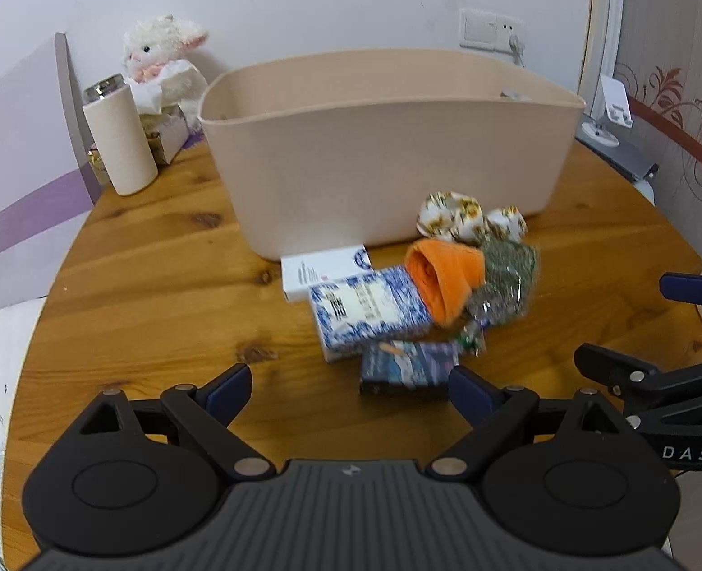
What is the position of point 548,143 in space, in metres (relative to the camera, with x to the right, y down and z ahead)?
(0.145, -0.105, 0.201)

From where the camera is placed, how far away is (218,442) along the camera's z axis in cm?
6.8

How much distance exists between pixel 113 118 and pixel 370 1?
490 mm

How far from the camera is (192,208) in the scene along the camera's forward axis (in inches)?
12.30

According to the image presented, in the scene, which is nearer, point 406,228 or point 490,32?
point 406,228

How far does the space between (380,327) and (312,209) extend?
8.4cm

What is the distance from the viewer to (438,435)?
0.159m

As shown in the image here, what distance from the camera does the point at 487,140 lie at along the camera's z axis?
187 mm

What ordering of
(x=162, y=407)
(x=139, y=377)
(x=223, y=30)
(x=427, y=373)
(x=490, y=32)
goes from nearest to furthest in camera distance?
1. (x=162, y=407)
2. (x=427, y=373)
3. (x=139, y=377)
4. (x=223, y=30)
5. (x=490, y=32)

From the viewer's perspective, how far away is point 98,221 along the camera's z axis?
32.1cm

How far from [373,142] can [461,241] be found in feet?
0.290

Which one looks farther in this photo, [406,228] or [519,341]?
[406,228]

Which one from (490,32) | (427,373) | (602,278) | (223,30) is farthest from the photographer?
(490,32)

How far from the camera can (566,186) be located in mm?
319

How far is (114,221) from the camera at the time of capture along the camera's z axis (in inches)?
12.41

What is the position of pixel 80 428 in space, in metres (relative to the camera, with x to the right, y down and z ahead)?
(-0.074, 0.038, 0.063)

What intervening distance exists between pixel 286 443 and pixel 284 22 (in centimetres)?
63.9

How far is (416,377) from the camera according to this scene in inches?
6.28

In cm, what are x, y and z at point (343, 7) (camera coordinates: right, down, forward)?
(-1.4, -50.9, 46.0)

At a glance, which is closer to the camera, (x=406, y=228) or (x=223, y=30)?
(x=406, y=228)

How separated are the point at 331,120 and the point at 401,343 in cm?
12.1

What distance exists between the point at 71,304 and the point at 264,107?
278 millimetres

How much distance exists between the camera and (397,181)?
20.0 centimetres
